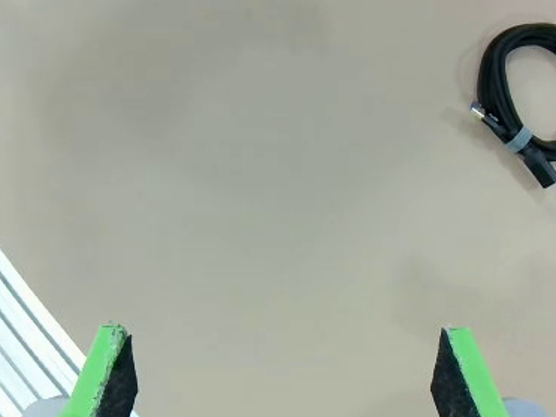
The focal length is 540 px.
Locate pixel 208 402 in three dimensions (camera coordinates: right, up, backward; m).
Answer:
(-0.054, -0.152, -0.402)

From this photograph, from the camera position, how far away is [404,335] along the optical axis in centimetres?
40.6

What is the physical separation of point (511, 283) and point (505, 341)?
0.048 meters

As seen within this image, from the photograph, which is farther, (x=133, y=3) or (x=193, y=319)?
(x=133, y=3)

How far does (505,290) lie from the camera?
40.8cm

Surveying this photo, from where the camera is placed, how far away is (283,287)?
0.411 metres

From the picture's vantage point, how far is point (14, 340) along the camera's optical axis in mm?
552

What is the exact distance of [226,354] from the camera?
0.406m

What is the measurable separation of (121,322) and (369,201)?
218 mm

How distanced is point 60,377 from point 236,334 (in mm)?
267

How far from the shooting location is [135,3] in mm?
439

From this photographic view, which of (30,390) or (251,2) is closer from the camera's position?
(251,2)

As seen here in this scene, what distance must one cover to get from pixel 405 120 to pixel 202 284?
20.8 cm

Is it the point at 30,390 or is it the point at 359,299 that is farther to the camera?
the point at 30,390

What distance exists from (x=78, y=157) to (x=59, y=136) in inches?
1.06

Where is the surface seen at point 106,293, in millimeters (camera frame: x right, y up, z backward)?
(-136, -68, -412)

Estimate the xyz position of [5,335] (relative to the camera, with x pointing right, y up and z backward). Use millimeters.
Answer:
(-311, -146, -552)

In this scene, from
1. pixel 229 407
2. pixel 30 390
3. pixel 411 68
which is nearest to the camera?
pixel 229 407

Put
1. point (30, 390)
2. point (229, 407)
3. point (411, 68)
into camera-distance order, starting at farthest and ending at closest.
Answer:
point (30, 390), point (411, 68), point (229, 407)

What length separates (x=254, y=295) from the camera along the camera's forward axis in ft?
1.348

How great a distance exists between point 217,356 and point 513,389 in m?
0.243

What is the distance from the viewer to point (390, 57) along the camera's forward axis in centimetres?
43.0

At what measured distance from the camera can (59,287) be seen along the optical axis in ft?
1.355
